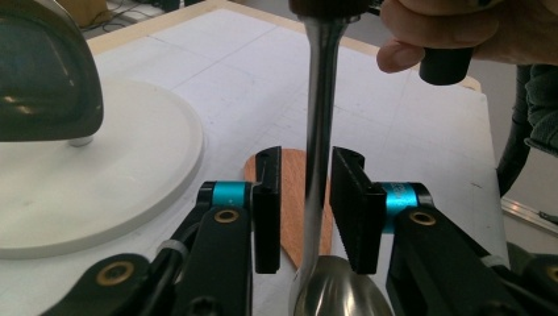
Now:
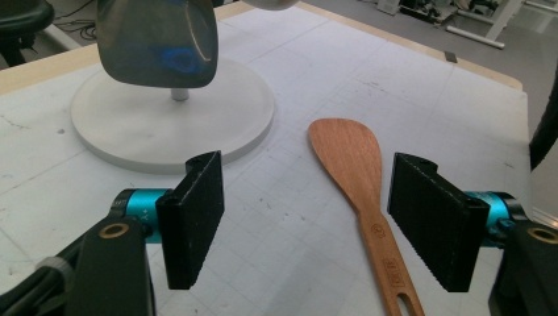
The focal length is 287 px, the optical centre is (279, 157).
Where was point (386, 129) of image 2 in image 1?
hidden
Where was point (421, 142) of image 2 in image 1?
[379, 167]
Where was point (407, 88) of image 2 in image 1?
[362, 101]
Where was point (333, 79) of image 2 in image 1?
[279, 97]
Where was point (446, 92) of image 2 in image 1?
[404, 101]
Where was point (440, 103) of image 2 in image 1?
[398, 115]
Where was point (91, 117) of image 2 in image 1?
out of view
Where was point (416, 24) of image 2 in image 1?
[374, 22]
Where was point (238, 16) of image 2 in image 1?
[172, 28]
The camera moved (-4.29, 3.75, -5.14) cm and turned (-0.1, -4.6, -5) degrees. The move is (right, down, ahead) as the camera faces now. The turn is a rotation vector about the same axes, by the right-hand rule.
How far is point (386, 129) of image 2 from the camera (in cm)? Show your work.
Match in image 1: hidden, so can't triangulate
Depth ≈ 34.5 cm
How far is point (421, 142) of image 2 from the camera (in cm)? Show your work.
Match in image 1: (379, 167)
Lens distortion: small
Corrected for the turn = (379, 167) rotated by (0.1, 4.6, 5) degrees = (404, 177)
Shift in y = 177 - 142 = 35 px
Pixels from centre = 177 - 157 = 20 px
Depth = (focal length · move down - pixels from centre · move ahead) / shift = (287 · 3.75 - 20 · (-5.14)) / 35 = (1076.25 - (-102.8)) / 35 = 1179.05 / 35 = 33.7 cm
